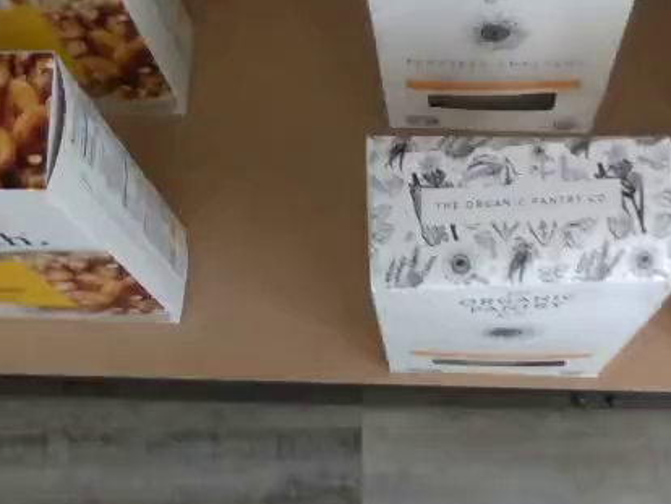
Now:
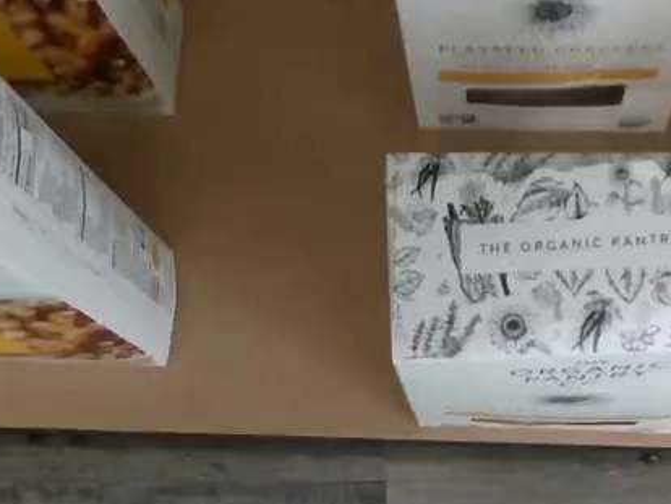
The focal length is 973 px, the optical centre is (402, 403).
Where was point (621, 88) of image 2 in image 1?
[552, 95]
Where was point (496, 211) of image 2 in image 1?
[448, 179]
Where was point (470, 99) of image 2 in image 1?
[432, 104]
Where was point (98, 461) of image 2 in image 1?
[115, 411]
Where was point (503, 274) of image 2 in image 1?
[453, 225]
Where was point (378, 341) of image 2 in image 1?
[356, 303]
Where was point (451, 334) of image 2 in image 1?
[415, 270]
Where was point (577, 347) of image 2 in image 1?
[508, 279]
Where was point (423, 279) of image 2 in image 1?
[394, 229]
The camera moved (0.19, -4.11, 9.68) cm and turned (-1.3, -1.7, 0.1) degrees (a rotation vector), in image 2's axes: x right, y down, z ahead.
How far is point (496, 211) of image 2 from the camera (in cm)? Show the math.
In image 1: (448, 179)
Lens distortion: small
Without the rotation = (448, 179) rotated by (1.3, 1.7, -0.1) degrees = (477, 155)
Parallax in y = 155 - 211 = -56 px
Pixels from centre = 155 - 403 = -248 px
Depth = (focal length × move down - pixels from centre × move ahead) / parallax = (973 × (-4.11) - (-248) × 9.68) / (-56) = (-3999.03 - (-2400.64)) / (-56) = -1598.39 / (-56) = 28.5 cm
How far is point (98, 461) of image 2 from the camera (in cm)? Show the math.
In image 1: (115, 411)
Lens distortion: small
Without the rotation = (115, 411) rotated by (1.3, 1.7, -0.1) degrees = (146, 389)
Parallax in y = 389 - 461 = -72 px
Pixels from centre = 389 - 403 = -14 px
Depth = (focal length × move down - pixels from centre × move ahead) / parallax = (973 × (-4.11) - (-14) × 9.68) / (-72) = (-3999.03 - (-135.52)) / (-72) = -3863.51 / (-72) = 53.7 cm
